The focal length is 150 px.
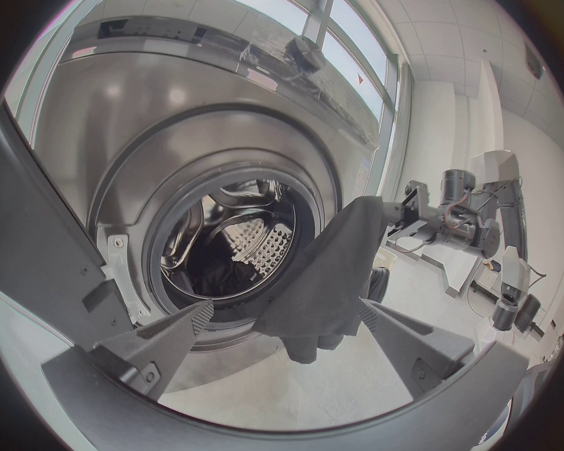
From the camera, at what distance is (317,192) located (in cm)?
27.8

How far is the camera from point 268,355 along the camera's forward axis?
444mm

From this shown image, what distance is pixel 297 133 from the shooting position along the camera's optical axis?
200 mm

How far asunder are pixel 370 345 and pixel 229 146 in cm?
92.3

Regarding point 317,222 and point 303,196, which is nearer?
point 303,196

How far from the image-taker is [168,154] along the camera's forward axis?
12.2cm

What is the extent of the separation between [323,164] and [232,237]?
405 millimetres

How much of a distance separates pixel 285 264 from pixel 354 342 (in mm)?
591

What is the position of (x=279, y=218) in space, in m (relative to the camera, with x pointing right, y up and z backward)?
(-0.008, 0.029, -0.588)

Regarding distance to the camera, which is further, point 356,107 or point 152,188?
point 356,107

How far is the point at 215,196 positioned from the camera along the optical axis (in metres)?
0.43

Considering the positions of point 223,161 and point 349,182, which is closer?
point 223,161

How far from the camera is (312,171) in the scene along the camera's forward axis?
24.9 cm

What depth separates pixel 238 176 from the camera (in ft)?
0.57

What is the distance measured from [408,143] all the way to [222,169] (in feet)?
8.71

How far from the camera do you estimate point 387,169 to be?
5.835 feet

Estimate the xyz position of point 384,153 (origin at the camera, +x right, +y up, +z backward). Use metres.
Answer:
(1.404, 0.977, -1.712)

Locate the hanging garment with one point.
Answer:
[328,270]
